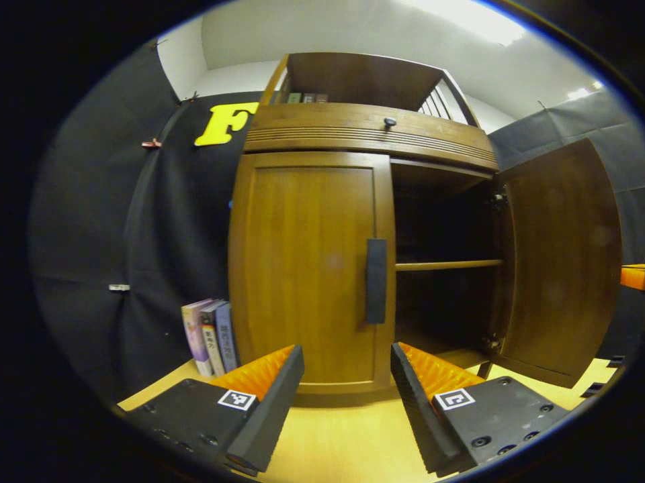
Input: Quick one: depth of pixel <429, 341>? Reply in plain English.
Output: Maybe 20.3 inches.
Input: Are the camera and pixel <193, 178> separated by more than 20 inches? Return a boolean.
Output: true
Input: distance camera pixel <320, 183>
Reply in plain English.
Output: It's about 13.9 inches away.
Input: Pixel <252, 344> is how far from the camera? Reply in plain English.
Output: 13.1 inches, roughly.
